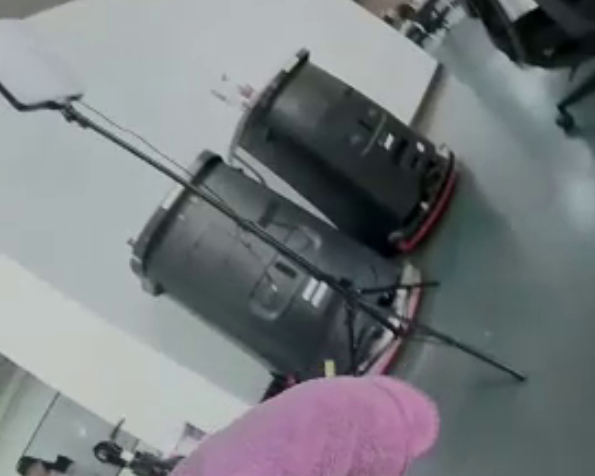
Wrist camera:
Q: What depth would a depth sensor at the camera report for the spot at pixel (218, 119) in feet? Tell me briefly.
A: Somewhere near 6.0 feet.
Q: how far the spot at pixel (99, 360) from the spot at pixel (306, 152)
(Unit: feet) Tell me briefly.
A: Close to 4.0 feet.
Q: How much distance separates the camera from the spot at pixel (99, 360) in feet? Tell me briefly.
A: Roughly 2.5 feet.
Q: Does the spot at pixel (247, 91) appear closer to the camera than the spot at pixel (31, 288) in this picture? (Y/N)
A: N.
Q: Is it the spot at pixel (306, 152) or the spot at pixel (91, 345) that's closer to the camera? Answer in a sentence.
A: It looks like the spot at pixel (91, 345) is nearer.
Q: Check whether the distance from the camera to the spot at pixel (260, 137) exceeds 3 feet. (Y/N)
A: Y.
